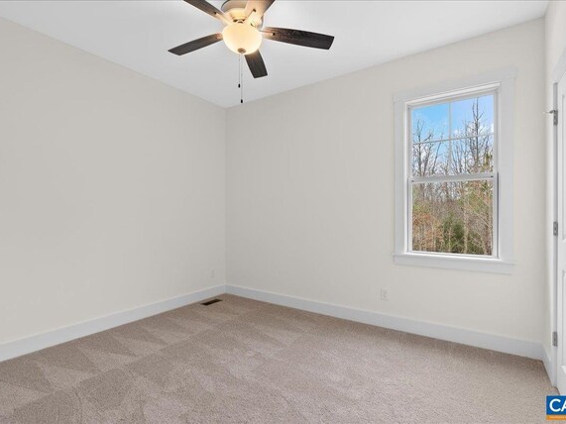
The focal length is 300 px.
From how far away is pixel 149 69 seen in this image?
3.55m

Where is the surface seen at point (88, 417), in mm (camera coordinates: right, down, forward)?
(-1200, 1272, 1902)

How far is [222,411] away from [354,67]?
11.4 feet

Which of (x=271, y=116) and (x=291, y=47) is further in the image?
(x=271, y=116)

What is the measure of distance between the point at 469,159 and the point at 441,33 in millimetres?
1191

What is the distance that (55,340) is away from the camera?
2.90 metres

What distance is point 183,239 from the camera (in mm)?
4178

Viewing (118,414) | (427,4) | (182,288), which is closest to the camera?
(118,414)

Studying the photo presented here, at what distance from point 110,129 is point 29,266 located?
5.19 ft

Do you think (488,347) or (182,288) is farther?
(182,288)

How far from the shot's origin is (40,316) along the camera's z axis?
111 inches

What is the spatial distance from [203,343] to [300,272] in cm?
150

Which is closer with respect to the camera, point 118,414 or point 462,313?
point 118,414

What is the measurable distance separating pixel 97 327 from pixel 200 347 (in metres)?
1.22

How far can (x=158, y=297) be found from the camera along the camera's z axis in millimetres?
3849

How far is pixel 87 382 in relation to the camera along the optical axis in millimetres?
2275

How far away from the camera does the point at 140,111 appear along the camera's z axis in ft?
12.0

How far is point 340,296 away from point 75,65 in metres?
3.76

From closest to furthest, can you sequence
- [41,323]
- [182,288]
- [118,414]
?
[118,414]
[41,323]
[182,288]

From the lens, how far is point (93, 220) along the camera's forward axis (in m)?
3.24

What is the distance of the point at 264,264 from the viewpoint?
4.33 metres

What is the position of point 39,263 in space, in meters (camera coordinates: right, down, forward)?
(-2.24, 0.47, 2.83)

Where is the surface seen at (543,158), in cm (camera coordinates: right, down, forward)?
(218, -45, 251)
